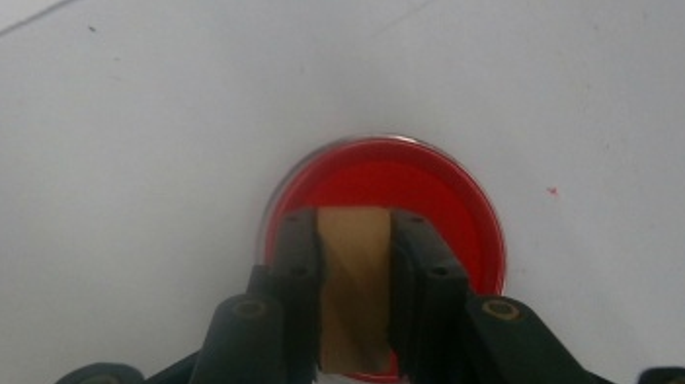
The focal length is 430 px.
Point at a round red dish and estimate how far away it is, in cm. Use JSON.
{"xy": [387, 170], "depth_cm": 13.8}
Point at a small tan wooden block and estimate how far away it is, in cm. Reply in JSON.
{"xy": [354, 227], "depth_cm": 9.6}
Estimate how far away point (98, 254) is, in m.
0.135
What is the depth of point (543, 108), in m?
0.161
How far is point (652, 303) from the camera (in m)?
0.158
